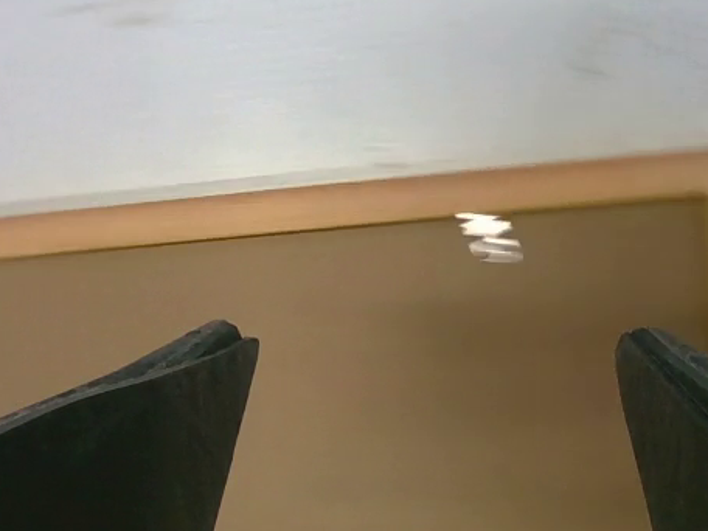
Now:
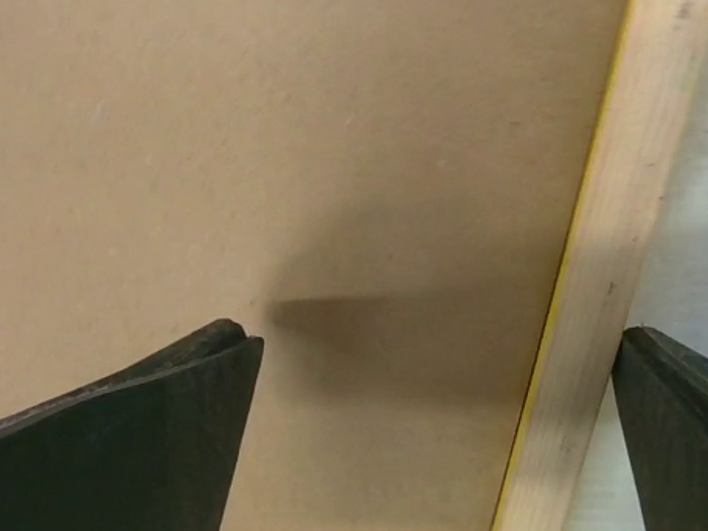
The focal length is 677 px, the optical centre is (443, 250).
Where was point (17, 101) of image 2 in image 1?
hidden
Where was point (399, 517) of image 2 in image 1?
out of view
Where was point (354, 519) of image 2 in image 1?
out of view
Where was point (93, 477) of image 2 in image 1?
on the gripper
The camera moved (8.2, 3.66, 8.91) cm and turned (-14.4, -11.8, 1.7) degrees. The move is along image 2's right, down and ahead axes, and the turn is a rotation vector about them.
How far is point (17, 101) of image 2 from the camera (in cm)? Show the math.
Same point in image 1: hidden, so can't triangulate
Depth ≈ 16.8 cm
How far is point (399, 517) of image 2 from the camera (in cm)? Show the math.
Same point in image 1: out of view, so can't triangulate
Depth ≈ 17.0 cm
